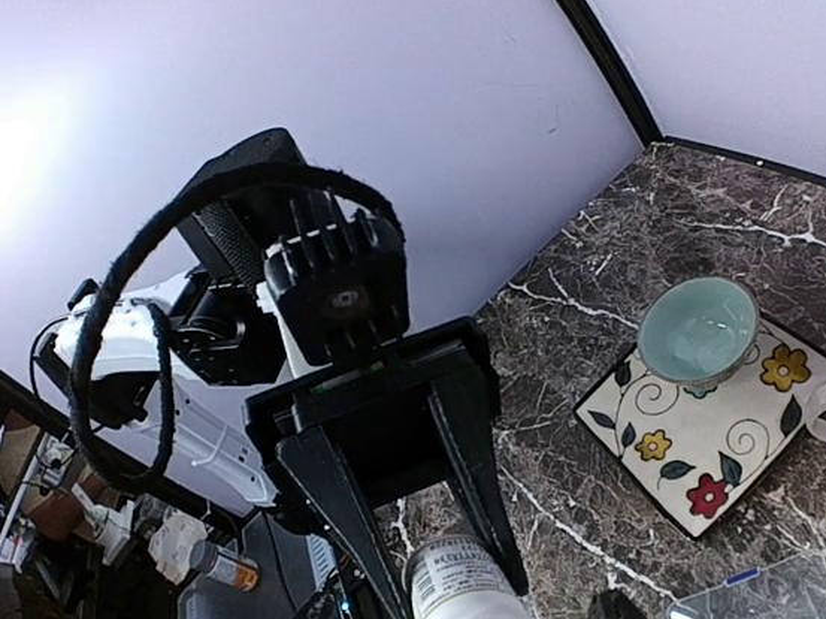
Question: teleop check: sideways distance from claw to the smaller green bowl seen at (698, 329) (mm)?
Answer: 227 to the right

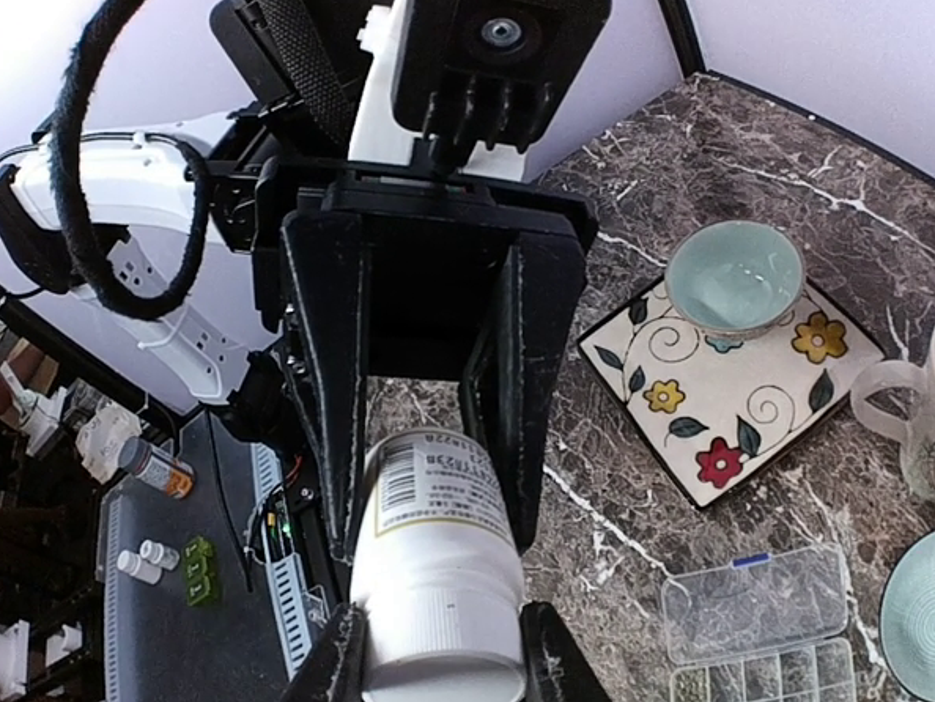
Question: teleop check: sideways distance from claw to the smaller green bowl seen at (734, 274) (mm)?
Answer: 252 to the right

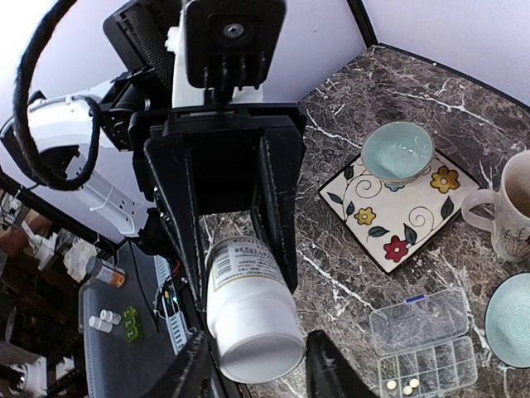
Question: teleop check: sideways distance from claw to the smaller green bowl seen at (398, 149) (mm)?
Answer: 233 to the right

